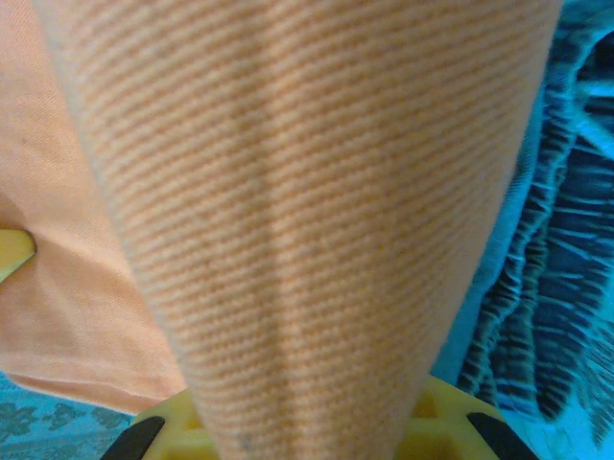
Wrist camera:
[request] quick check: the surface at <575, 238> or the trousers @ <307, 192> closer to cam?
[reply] trousers @ <307, 192>
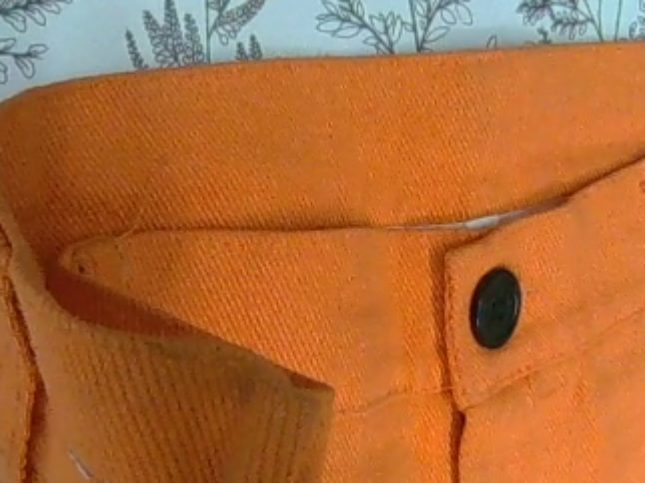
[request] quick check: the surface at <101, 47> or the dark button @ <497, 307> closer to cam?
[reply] surface at <101, 47>
